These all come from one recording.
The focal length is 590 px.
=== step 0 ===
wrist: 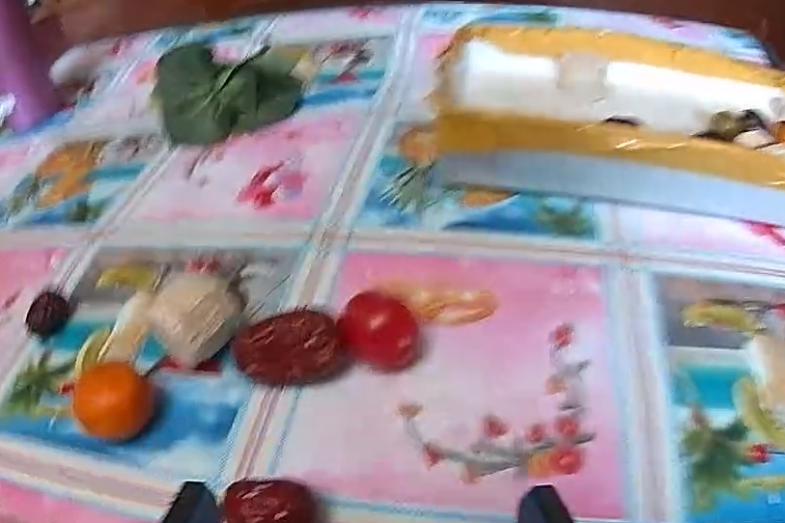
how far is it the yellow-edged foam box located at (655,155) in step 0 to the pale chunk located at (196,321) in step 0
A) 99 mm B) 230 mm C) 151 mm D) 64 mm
B

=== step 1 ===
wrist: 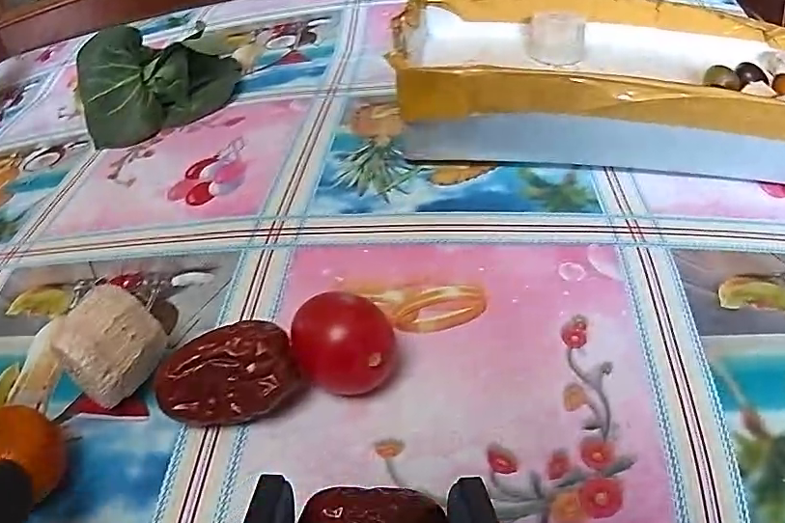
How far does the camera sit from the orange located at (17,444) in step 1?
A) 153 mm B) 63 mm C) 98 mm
A

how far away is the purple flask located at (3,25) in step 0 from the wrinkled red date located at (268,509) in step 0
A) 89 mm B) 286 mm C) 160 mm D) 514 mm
D

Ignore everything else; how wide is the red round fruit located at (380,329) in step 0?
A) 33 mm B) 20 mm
A

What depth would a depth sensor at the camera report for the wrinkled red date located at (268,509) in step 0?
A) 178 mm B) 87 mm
A

